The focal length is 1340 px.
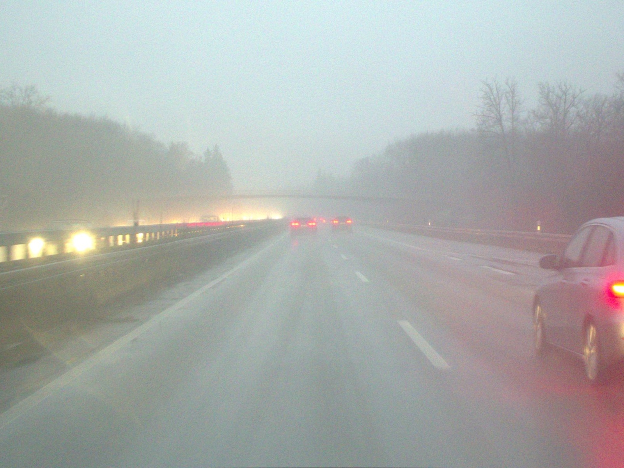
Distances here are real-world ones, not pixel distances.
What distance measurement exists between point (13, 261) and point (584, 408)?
11.2m

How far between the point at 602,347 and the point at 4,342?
607 cm

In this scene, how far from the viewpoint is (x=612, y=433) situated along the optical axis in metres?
9.80

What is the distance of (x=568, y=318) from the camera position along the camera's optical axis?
13388mm

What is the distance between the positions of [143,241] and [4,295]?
53.8 feet

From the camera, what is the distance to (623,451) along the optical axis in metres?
8.75

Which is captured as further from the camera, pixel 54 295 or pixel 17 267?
pixel 17 267

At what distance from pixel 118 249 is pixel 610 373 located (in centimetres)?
2073

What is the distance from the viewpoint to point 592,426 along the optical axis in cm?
963

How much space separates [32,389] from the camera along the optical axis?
11.5 m

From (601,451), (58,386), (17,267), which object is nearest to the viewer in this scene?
(601,451)

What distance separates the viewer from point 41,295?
17.0 m

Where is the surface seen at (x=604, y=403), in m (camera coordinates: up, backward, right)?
(-1.35, -10.72, 2.35)

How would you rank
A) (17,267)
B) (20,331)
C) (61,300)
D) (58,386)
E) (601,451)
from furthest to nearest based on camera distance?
(17,267)
(61,300)
(20,331)
(58,386)
(601,451)

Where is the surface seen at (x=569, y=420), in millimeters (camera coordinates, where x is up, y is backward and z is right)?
(-1387, -9993, 1930)

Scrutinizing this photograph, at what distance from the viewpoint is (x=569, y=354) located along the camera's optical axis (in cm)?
1348

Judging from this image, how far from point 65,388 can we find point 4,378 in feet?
3.30

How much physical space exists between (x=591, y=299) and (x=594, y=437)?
3.55 feet

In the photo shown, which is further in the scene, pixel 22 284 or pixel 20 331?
pixel 22 284

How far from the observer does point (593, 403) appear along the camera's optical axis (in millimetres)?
10842

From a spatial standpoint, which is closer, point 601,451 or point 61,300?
point 601,451

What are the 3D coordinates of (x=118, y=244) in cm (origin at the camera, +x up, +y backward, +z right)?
(-24, -2966, -430)

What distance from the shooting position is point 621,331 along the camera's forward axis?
10.3 m
